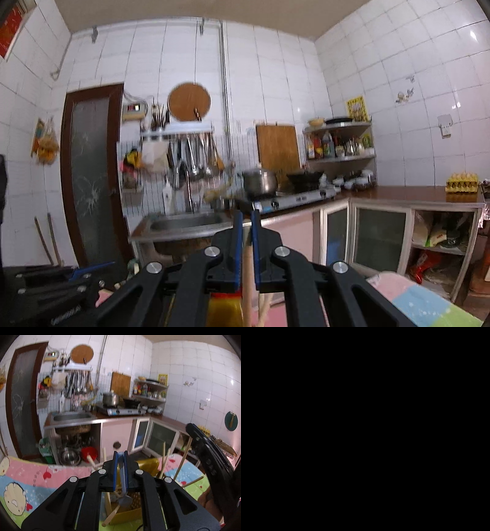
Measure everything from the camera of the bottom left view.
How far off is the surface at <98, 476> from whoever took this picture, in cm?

7.1

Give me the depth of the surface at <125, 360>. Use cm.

140.7

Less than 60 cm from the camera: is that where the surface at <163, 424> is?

No.

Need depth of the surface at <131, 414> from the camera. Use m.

1.332

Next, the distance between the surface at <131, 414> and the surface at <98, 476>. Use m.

1.303

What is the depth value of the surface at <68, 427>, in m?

0.835

